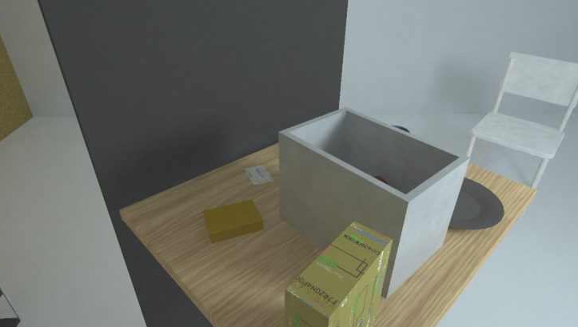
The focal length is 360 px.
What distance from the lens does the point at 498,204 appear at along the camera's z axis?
844 mm

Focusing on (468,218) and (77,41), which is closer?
(77,41)

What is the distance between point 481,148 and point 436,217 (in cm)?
210.0

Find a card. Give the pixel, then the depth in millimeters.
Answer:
(258, 174), 976 millimeters

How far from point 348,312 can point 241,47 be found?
74.8 centimetres

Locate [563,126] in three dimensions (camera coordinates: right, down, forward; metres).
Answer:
(1.635, -0.219, 2.056)

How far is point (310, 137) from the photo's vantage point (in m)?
0.76

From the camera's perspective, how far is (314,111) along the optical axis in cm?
127.0

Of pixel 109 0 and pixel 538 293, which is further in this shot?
pixel 538 293

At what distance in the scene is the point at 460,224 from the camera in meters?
0.79

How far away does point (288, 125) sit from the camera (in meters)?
1.20

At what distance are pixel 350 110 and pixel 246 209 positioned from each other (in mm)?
323

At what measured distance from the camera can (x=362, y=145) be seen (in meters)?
0.80

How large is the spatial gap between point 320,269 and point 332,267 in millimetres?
15

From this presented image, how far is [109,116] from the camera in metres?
0.80

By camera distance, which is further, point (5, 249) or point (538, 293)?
point (5, 249)

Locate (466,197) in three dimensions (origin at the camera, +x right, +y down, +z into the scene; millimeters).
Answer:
(450, 87, 885)

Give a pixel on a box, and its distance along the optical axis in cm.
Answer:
(233, 221), 77.2 cm

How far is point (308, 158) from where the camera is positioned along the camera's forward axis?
667 millimetres
